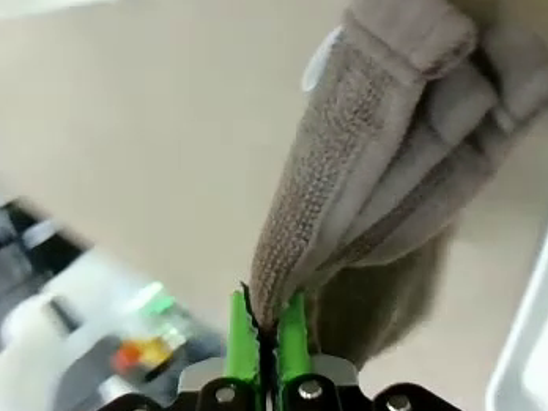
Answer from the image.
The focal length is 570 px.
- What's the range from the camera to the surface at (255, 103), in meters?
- Somewhere near 0.347 m.
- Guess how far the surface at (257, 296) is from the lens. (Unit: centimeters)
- It's 13.5 cm away.
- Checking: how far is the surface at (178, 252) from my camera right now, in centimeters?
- That's 51.6 cm.
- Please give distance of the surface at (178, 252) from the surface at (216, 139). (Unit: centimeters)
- Around 15.8 cm.
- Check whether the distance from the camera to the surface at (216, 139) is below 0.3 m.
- no
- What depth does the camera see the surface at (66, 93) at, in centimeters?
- Maybe 48.8 cm.
